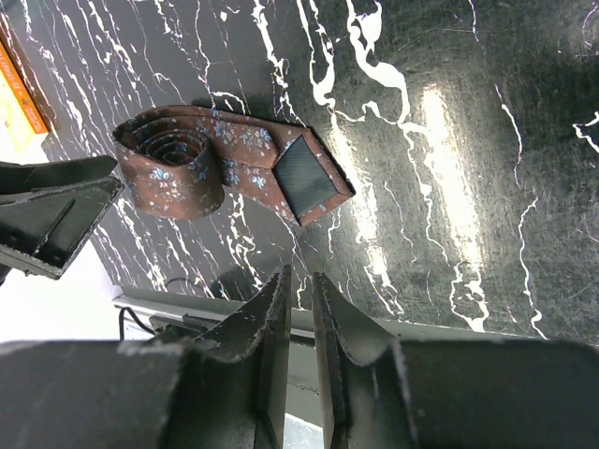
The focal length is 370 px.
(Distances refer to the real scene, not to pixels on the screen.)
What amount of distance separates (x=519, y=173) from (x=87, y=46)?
463mm

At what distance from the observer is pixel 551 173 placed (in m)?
0.177

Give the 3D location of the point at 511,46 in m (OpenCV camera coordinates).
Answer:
(0.096, -0.084, 0.166)

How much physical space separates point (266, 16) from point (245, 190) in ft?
0.460

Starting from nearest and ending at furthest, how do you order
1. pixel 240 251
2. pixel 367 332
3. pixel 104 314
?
pixel 367 332 → pixel 240 251 → pixel 104 314

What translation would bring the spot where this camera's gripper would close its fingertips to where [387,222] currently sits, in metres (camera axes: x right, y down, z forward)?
(0.060, -0.024, 0.102)

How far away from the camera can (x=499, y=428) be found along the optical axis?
1.17 inches

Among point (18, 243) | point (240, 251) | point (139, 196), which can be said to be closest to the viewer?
point (18, 243)

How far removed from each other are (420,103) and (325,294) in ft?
0.459

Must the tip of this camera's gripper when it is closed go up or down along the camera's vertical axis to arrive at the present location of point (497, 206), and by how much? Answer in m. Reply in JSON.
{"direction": "up", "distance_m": 0.032}

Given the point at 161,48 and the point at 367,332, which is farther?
the point at 161,48

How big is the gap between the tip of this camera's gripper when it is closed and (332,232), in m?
0.143

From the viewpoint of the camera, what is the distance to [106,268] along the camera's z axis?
744 millimetres

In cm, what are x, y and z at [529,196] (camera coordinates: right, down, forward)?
(11.7, -1.6, 18.8)

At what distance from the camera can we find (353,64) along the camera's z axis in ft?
0.720

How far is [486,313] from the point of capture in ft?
0.760

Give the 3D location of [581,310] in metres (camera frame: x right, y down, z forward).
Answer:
(0.149, 0.044, 0.194)

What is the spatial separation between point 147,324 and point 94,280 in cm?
19.9

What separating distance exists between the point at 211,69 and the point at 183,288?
1.077 ft

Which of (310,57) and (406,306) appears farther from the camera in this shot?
(406,306)

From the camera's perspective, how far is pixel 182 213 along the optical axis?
1.042 feet

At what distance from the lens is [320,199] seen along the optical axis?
11.00 inches

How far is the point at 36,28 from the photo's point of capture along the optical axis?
18.99 inches

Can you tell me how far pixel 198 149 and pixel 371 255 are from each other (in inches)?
7.01

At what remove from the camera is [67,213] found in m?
0.276

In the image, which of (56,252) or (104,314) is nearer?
(56,252)

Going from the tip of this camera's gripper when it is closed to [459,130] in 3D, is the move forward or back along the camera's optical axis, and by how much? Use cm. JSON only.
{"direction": "forward", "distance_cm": 4.7}
